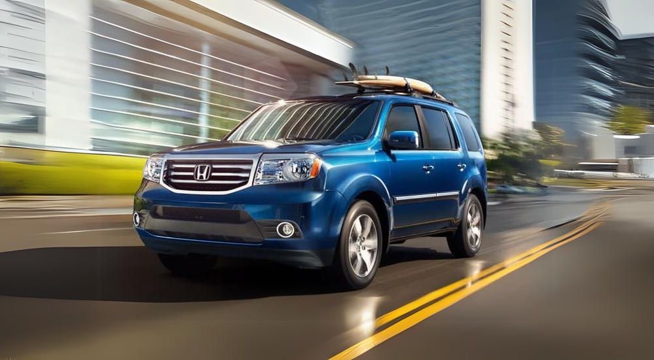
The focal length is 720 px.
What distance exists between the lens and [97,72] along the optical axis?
1095 inches

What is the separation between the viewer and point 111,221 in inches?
561

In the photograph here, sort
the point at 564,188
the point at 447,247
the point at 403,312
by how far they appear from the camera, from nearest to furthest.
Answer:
the point at 403,312 < the point at 447,247 < the point at 564,188

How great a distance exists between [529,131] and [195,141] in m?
24.7

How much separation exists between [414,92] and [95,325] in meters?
4.73

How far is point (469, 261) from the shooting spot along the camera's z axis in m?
8.71

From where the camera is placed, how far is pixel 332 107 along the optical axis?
736 centimetres

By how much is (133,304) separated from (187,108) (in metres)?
28.9

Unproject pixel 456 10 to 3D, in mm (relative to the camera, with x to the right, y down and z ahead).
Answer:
(13082, -17079, 72443)

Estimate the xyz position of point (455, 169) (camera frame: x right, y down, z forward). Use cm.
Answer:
(149, -13, 833)

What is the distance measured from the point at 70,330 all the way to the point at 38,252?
13.8ft

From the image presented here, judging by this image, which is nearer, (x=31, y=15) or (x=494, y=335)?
(x=494, y=335)

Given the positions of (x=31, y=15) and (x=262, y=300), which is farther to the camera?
(x=31, y=15)

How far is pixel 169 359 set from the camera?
4.09 metres

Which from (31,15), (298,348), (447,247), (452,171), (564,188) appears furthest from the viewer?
(564,188)

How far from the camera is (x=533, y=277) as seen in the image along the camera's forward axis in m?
7.54

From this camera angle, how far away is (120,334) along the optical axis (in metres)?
4.64

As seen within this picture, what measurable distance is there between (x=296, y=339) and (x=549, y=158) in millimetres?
56116

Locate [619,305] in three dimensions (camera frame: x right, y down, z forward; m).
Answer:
(2.53, 1.08, 6.20)

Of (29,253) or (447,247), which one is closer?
(29,253)

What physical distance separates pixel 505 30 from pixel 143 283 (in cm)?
7783

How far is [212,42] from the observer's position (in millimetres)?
34935

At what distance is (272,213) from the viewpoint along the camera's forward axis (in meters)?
5.76
